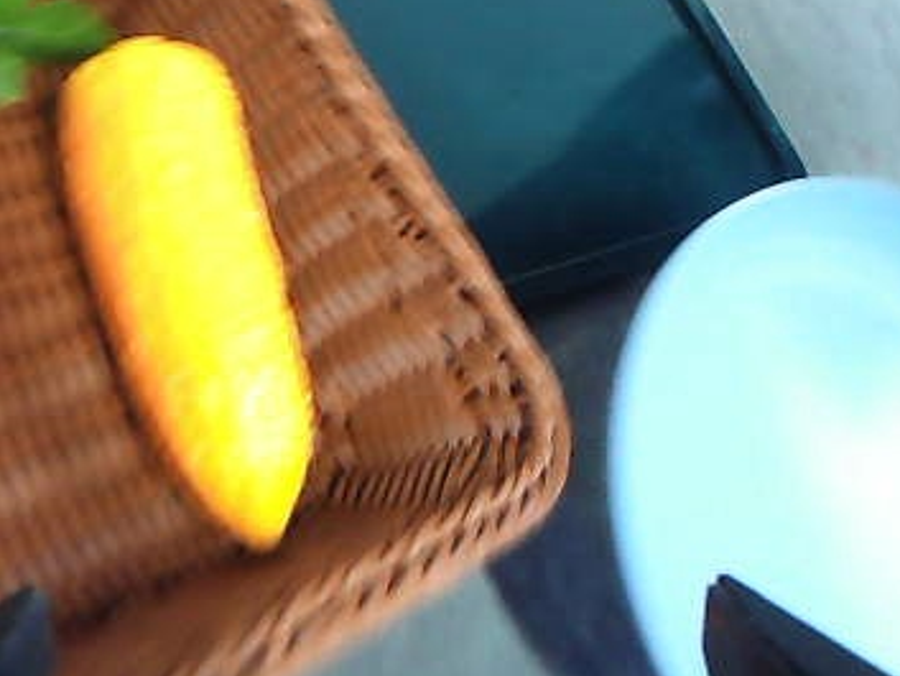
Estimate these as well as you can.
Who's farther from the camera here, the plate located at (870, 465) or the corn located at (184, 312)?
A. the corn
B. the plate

B

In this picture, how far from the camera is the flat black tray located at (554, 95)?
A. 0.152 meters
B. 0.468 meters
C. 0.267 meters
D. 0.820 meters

B

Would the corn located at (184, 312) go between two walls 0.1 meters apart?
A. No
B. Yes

B

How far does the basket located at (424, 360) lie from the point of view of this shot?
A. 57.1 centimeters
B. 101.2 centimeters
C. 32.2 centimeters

C

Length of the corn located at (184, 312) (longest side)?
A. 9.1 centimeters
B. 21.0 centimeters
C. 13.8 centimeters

C

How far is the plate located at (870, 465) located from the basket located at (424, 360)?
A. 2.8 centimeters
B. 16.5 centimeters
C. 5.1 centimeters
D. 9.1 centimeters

B

